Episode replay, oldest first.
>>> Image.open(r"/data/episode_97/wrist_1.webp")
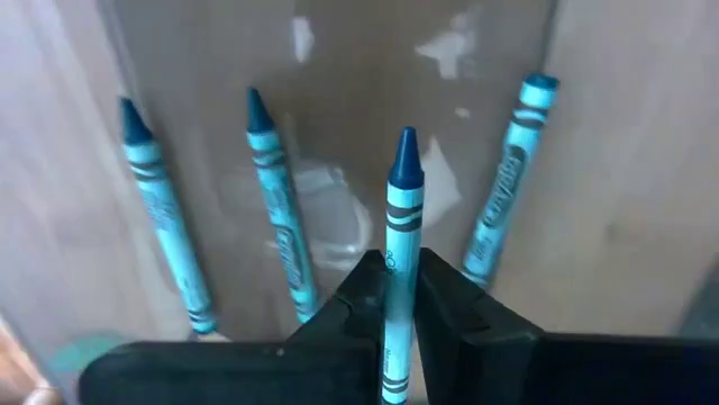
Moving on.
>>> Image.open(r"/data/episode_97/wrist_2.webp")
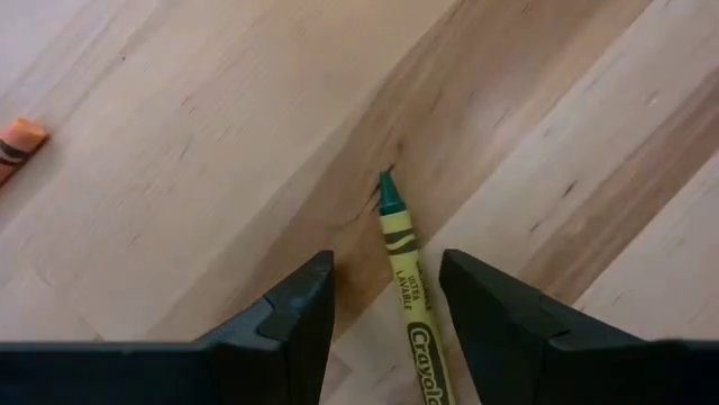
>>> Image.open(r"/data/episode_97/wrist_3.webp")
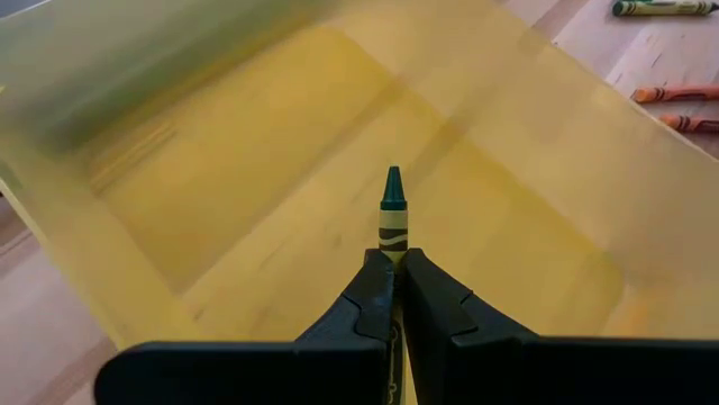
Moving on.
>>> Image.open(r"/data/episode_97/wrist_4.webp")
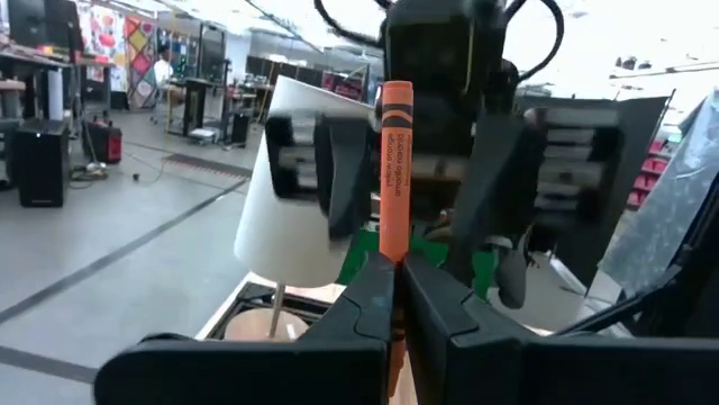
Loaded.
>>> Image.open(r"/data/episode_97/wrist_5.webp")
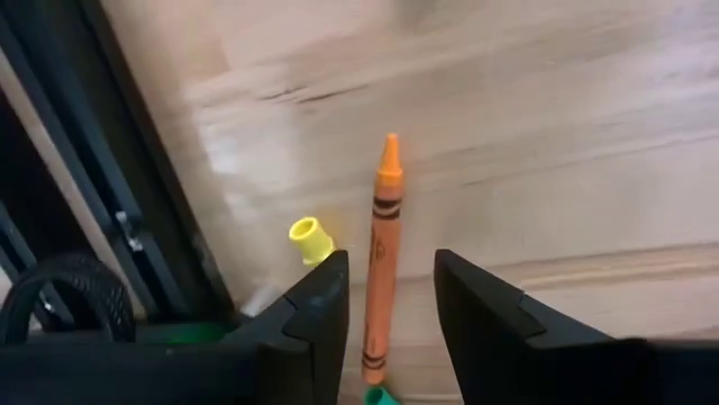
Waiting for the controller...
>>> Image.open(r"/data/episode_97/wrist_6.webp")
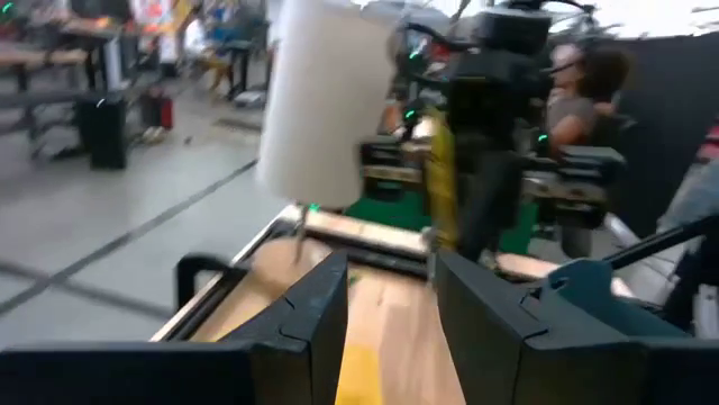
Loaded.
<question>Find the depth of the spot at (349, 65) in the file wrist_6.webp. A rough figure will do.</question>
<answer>428 mm.</answer>
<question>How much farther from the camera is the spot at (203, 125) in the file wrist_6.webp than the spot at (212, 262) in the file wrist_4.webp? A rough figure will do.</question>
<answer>2208 mm.</answer>
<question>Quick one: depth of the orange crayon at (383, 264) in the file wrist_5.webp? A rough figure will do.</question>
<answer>111 mm.</answer>
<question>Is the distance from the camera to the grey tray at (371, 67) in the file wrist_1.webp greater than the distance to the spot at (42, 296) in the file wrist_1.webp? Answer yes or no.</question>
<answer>No.</answer>
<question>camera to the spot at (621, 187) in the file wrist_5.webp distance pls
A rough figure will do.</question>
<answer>92 mm.</answer>
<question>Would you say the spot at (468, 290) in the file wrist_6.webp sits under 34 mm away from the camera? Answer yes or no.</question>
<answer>No.</answer>
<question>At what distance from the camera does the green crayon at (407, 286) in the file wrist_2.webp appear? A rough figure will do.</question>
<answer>99 mm.</answer>
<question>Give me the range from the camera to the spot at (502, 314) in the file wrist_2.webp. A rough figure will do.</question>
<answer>72 mm.</answer>
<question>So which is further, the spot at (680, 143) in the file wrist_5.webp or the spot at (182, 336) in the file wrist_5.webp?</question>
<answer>The spot at (182, 336) in the file wrist_5.webp.</answer>
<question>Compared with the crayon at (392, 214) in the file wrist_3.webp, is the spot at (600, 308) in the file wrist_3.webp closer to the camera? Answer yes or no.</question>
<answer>No.</answer>
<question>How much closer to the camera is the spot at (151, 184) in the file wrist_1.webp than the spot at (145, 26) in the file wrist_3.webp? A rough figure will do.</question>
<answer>60 mm.</answer>
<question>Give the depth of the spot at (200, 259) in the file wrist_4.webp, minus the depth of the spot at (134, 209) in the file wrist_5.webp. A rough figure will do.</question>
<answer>2377 mm.</answer>
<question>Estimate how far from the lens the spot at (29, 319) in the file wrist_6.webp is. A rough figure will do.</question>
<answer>1525 mm.</answer>
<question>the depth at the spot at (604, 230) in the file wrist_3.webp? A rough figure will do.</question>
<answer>190 mm.</answer>
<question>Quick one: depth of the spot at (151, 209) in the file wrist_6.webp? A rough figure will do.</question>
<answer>2542 mm.</answer>
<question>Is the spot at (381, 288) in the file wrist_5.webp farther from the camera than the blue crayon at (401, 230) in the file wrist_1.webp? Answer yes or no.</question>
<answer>Yes.</answer>
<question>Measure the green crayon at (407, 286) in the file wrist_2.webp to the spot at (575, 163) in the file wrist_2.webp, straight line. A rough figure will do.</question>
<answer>60 mm.</answer>
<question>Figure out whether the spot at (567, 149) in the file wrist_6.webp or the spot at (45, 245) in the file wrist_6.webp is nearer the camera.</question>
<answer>The spot at (567, 149) in the file wrist_6.webp.</answer>
